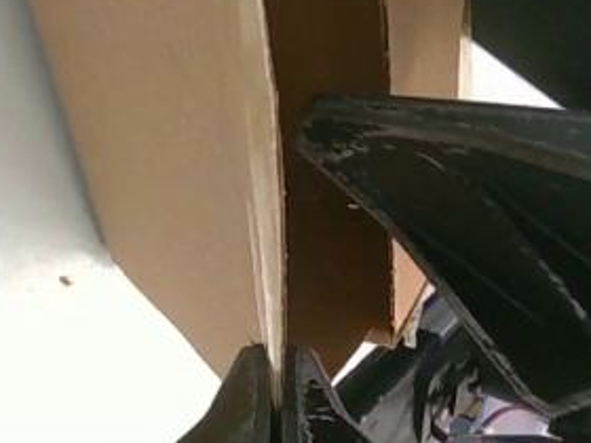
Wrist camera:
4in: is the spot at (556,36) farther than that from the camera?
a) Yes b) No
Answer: a)
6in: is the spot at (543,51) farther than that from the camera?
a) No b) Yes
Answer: b)
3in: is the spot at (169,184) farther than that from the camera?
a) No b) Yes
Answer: b)
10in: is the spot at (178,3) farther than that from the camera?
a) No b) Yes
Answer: a)
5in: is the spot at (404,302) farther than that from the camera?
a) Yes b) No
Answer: a)
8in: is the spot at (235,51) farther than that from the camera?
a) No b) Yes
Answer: a)
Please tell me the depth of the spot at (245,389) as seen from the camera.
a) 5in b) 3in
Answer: a)
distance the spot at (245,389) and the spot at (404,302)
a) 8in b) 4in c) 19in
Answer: b)
